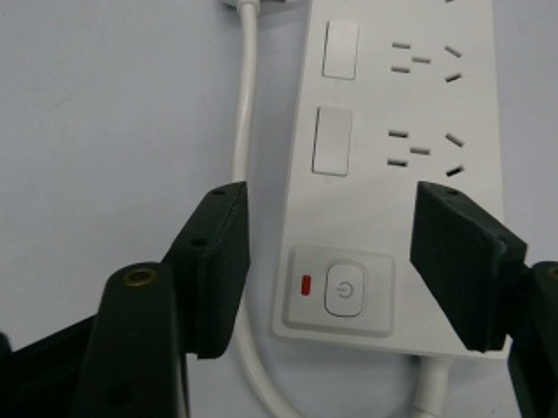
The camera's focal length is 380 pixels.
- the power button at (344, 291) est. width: 1.3 cm
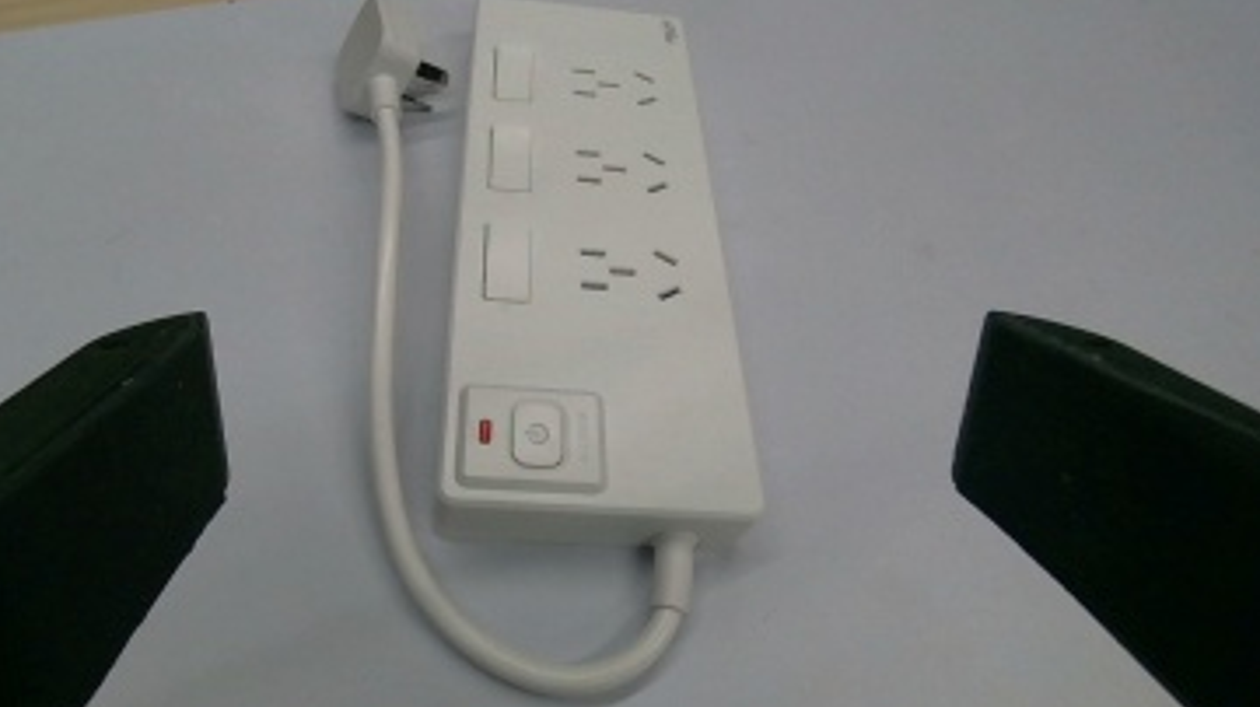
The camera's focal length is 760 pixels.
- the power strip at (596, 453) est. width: 8.3 cm
